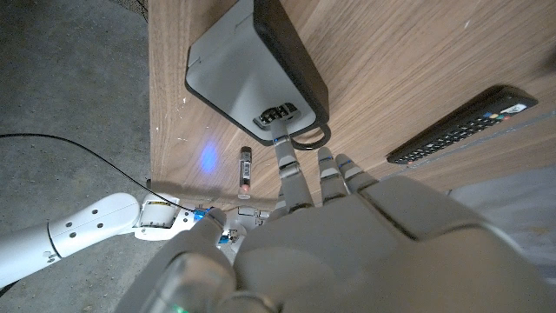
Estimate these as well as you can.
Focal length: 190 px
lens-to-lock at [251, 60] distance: 5 in
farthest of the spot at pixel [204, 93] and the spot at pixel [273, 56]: The spot at pixel [204, 93]
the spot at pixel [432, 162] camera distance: 15 in
